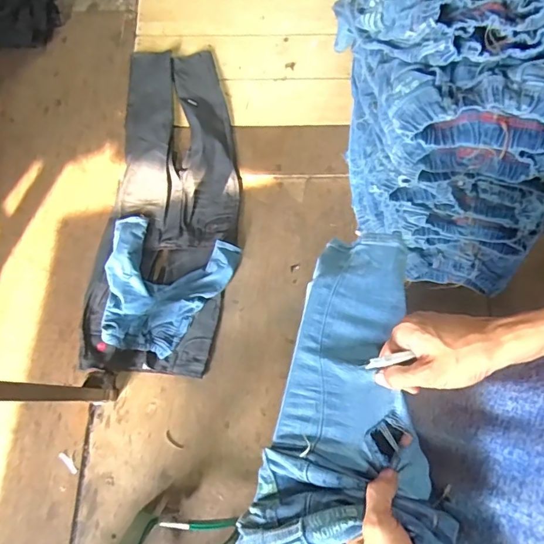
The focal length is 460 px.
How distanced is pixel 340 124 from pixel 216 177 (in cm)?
51.0

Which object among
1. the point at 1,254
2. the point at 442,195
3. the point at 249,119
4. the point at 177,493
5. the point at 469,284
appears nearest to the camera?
the point at 442,195

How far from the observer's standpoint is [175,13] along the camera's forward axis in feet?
5.914

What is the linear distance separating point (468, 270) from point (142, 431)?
996 mm

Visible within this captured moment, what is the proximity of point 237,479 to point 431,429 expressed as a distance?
2.886 feet

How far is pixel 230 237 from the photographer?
1.532m

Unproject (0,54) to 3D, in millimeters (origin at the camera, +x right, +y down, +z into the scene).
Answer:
(-1020, -815, 1743)

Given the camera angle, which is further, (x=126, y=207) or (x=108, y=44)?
(x=108, y=44)

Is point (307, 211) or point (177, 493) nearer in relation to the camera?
point (177, 493)

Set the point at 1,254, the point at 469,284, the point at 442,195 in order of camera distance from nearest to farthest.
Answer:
the point at 442,195 → the point at 469,284 → the point at 1,254

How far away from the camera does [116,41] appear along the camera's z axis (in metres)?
1.792

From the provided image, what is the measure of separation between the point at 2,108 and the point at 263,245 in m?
1.111

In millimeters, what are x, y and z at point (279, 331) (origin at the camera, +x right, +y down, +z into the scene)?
(25, 187, 1459)

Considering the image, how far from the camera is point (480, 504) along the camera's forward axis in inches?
16.14

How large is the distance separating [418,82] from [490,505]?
1.739 feet

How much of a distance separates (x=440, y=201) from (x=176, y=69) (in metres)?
1.292

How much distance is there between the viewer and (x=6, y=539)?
1240 mm

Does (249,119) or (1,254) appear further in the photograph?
(249,119)

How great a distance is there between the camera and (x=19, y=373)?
1446mm

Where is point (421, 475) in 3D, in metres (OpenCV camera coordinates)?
(0.136, 0.186, 0.424)

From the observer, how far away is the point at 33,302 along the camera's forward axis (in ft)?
4.897

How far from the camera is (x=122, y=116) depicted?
1661 mm

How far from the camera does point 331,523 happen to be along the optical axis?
1.271 feet
